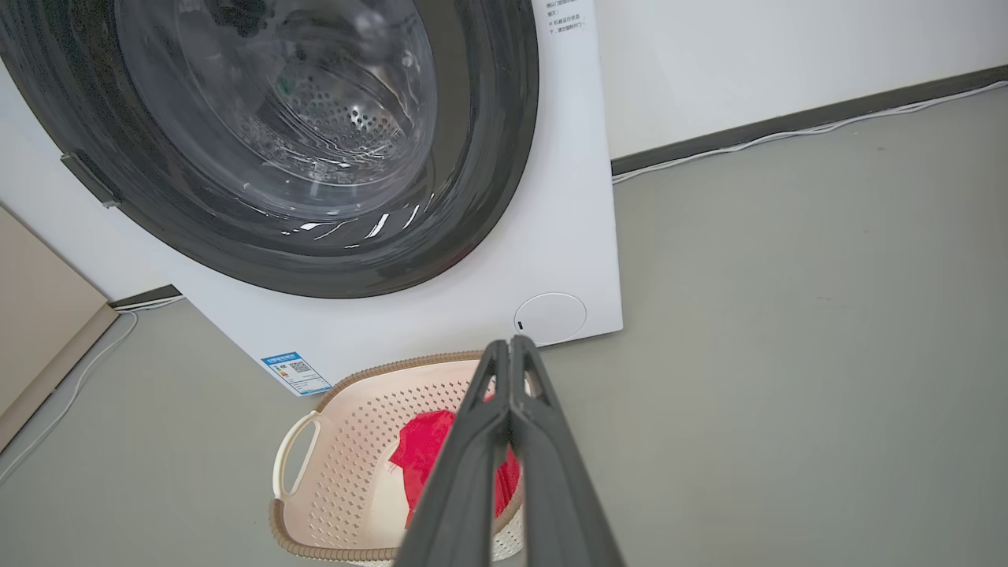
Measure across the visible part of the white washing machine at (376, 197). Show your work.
Physical span ≈ 58.0 cm
Edge pixels: (96, 197), (612, 197)
Span in pixels = 612 - 96 = 516 px
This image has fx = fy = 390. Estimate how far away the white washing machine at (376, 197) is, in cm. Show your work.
Distance = focal length × physical span / span in pixels = 390 × 58.0 / 516 = 43.8 cm
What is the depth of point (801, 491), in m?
0.417
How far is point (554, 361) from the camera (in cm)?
66.4
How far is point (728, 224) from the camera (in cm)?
80.2
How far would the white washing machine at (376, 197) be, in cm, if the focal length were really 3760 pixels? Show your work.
Distance = focal length × physical span / span in pixels = 3760 × 58.0 / 516 = 422.6 cm
